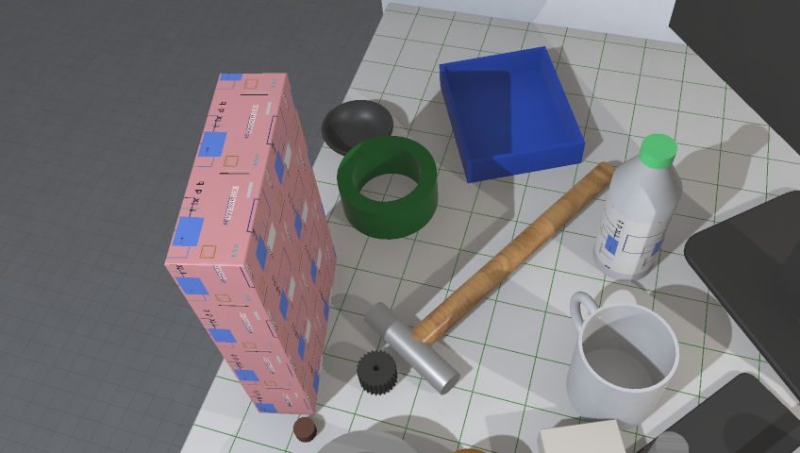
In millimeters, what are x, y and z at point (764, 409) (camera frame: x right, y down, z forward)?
(334, 167, 678)

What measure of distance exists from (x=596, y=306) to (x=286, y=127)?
1.039 ft

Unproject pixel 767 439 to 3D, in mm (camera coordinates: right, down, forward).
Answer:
(328, 190, 663)

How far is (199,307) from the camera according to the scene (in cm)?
54.0

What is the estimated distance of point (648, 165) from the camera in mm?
646

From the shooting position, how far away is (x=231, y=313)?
54.6cm

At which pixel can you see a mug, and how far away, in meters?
[621,360], 0.719 meters

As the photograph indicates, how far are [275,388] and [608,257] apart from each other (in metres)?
0.35

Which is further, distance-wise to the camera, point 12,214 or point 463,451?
point 12,214

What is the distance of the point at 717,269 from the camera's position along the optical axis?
76.1cm

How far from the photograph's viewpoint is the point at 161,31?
2247 mm

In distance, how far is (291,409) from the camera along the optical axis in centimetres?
70.4

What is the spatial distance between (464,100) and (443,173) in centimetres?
11.6

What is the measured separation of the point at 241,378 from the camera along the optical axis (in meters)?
0.65

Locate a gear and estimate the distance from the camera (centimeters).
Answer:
[376, 372], 71.0 centimeters

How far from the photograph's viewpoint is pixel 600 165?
2.722 feet

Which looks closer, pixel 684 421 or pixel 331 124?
pixel 684 421

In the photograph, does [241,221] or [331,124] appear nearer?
[241,221]

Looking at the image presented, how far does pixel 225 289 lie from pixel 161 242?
4.490 feet
